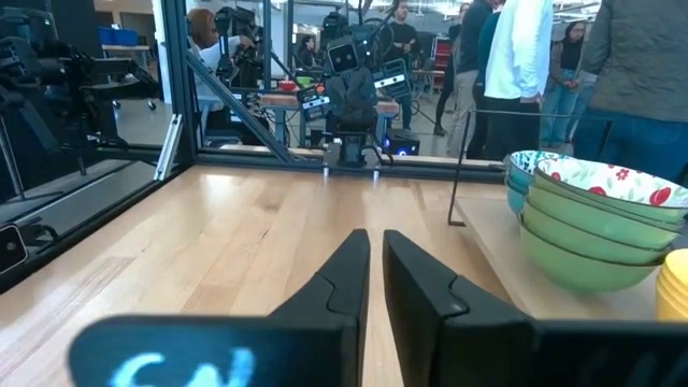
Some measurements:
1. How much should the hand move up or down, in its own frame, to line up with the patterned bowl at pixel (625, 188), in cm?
down by 6.1
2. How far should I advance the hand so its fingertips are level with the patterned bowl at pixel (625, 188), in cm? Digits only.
22.6
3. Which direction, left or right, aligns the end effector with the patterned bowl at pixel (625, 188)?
right
